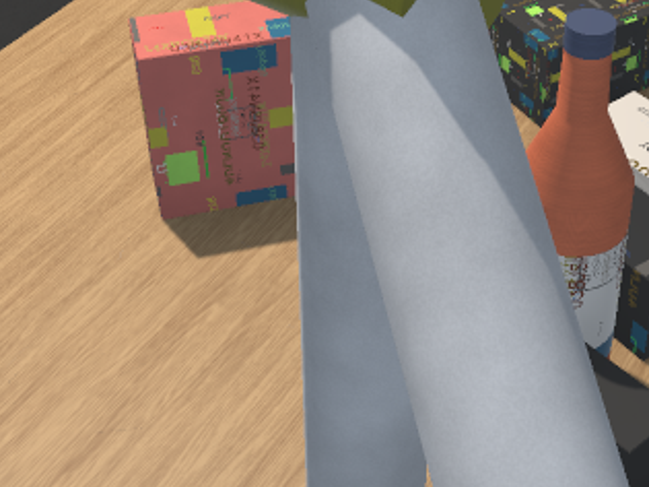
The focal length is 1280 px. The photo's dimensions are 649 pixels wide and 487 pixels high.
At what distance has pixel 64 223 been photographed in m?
1.08

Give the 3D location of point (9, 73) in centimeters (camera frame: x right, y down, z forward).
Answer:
(-30.7, -16.7, 125.7)

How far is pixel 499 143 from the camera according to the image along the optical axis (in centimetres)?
30.5

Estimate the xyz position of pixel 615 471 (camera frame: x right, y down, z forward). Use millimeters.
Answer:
(66, 51, 290)

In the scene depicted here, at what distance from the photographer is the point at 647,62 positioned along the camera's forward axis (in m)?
1.18

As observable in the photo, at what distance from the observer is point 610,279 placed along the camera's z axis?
83.1cm

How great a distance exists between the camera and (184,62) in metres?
0.99

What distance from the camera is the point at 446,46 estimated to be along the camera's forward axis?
0.31 metres

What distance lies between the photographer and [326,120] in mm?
356

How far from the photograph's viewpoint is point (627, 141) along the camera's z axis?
1.10 metres

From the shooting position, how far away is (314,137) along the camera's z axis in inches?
14.26
